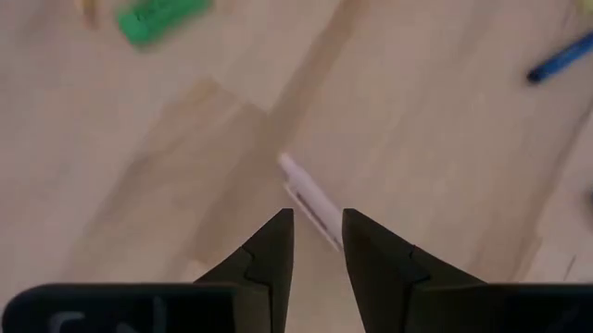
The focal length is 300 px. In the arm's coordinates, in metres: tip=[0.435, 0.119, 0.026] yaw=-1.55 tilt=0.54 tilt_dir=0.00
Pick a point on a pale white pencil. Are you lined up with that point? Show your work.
Pale white pencil: pixel (310, 198)
Going straight down, the gripper lands at: (316, 221)
Error right in the picture ≈ -0.003 m
Error up in the picture ≈ 0.011 m
Picture right, in the arm's axes = (cos(yaw), sin(yaw)) = (cos(-1.55), sin(-1.55)) = (0.021, -1.000)
Picture up, in the arm's axes = (-sin(yaw), cos(yaw)) = (1.000, 0.021)
Move = error right * picture right + error up * picture up = -0.003 * (0.021, -1.000) + 0.011 * (1.000, 0.021) = (0.011, 0.003) m
Goal = tip + move = (0.435, 0.119) + (0.011, 0.003) = (0.446, 0.122) m
Length of the move = sqrt(0.011^2 + 0.003^2) = 0.011 m
Lined up (within 0.02 m)? 0.011 < 0.02, so yes
